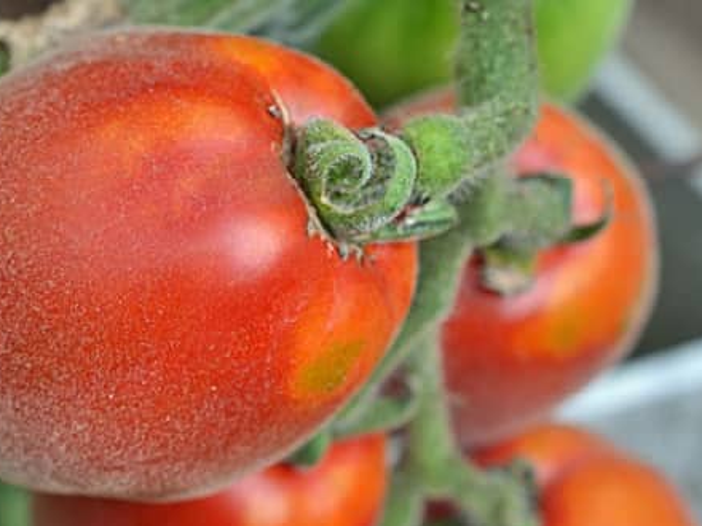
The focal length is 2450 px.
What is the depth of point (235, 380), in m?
0.284
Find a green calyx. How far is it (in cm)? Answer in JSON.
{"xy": [353, 177], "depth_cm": 27.7}
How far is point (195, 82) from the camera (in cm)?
28.8
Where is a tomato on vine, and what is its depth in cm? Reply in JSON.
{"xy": [134, 270], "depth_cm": 28.0}
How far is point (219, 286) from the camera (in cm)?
28.1
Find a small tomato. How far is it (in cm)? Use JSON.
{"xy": [560, 290], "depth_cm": 35.5}
